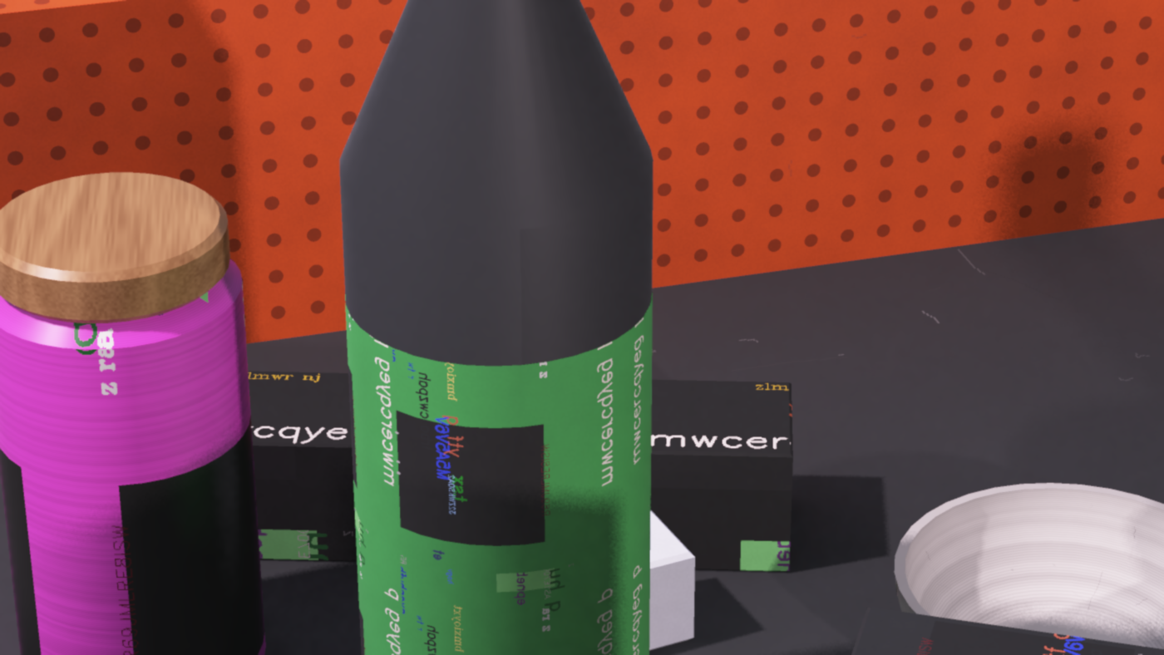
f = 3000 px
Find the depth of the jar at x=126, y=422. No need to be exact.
78 centimeters
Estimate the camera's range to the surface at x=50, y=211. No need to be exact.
80 centimeters
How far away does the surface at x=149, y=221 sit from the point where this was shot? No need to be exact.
79 centimeters
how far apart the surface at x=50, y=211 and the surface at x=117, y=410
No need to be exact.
6 centimeters
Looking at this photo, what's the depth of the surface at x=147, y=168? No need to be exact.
99 centimeters
